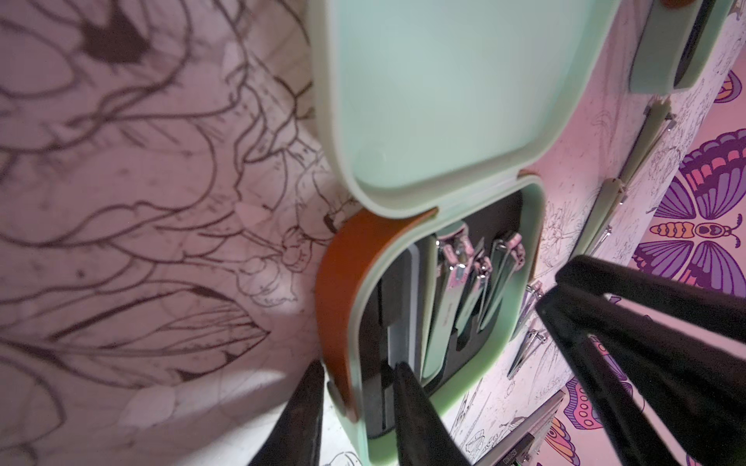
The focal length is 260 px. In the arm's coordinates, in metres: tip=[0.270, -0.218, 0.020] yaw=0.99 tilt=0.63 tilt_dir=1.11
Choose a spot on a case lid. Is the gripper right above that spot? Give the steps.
Case lid: at (449, 86)
Spot straight below the gripper: (360, 376)
Offset right in the picture: about 0.016 m
Offset up in the picture: about 0.088 m
Picture right, in the arm's axes = (cos(yaw), sin(yaw)) = (cos(0.99), sin(0.99)) = (0.549, 0.836)
Picture up, in the arm's axes = (-sin(yaw), cos(yaw)) = (-0.836, 0.549)
Move = offset right * picture right + offset up * picture up = 0.016 * (0.549, 0.836) + 0.088 * (-0.836, 0.549) = (-0.065, 0.062) m
Goal = tip + move = (0.270, -0.218) + (-0.065, 0.062) = (0.205, -0.156) m
Distance to move = sqrt((-0.065)^2 + 0.062^2) = 0.090 m
Lined up (within 0.02 m)? 0.090 >= 0.02, so no
